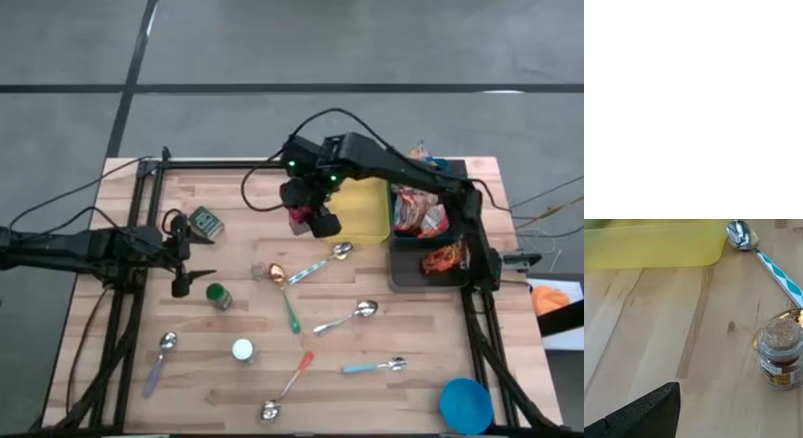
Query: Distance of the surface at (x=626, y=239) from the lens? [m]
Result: Approximately 0.401 m
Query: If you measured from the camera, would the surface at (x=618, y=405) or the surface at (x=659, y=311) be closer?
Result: The surface at (x=618, y=405)
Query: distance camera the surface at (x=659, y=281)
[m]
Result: Approximately 0.404 m
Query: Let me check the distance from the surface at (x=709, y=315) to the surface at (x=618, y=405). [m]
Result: Approximately 0.136 m
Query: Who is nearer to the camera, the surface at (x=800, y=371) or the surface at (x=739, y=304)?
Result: The surface at (x=800, y=371)
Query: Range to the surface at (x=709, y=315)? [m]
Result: Approximately 0.336 m
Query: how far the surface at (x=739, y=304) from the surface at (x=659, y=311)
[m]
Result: Approximately 0.098 m
